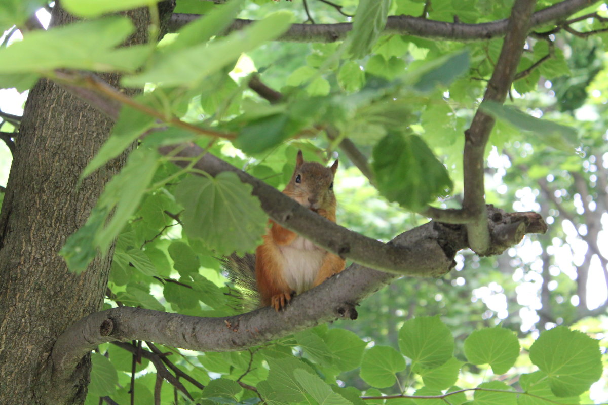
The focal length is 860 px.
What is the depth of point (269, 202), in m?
0.621
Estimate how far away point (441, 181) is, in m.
0.584
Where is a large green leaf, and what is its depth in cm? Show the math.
Location: (210, 54)
Edge pixels: (123, 84), (290, 21)
Size in pixels = √((290 − 123)² + (84 − 21)²) = 178 px
Real size ≈ 9.4 cm
Depth = focal length × real size ÷ size in pixels = 860 × 9.4 ÷ 178 = 45.4 cm
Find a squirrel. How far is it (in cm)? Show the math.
Location: (289, 247)
Edge pixels: (263, 306), (336, 160)
Size in pixels = √((336 − 263)² + (306 − 160)²) = 163 px
Real size ≈ 21.4 cm
Depth = focal length × real size ÷ size in pixels = 860 × 21.4 ÷ 163 = 112.9 cm
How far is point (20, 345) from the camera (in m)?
0.900
